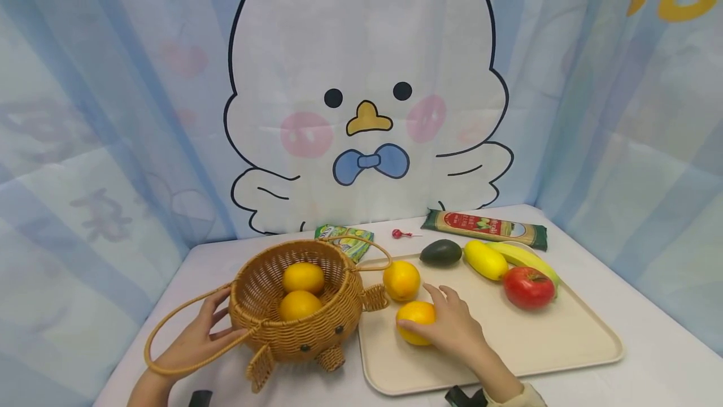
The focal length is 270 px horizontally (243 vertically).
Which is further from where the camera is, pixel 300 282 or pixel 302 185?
pixel 302 185

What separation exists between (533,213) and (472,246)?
26.1 centimetres

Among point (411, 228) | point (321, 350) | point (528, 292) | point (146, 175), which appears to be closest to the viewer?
point (321, 350)

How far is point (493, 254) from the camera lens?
0.602 metres

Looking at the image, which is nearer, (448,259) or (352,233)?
(448,259)

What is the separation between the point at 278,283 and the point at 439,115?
56.3 centimetres

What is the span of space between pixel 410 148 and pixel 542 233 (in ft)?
1.303

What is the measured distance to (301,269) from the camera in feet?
1.827

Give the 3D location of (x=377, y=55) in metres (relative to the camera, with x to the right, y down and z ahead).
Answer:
(0.038, -0.339, 0.559)

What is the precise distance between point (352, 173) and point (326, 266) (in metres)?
0.268

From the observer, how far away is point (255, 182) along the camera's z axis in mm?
722

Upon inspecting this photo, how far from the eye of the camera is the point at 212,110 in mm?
574

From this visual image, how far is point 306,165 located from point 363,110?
0.198 metres

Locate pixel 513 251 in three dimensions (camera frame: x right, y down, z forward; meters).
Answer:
(0.344, 0.113, 0.609)

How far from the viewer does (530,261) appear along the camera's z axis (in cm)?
58.4

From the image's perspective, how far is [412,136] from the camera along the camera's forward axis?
649 mm

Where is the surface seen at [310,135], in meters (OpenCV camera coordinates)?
(-0.109, -0.171, 0.606)

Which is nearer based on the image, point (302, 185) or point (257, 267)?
point (257, 267)

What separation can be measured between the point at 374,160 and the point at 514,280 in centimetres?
43.1

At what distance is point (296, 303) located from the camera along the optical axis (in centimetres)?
49.7

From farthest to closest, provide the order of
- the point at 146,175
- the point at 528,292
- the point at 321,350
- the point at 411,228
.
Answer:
the point at 411,228 → the point at 146,175 → the point at 528,292 → the point at 321,350

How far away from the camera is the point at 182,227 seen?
0.740 metres

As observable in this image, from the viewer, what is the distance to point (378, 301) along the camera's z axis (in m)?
0.477
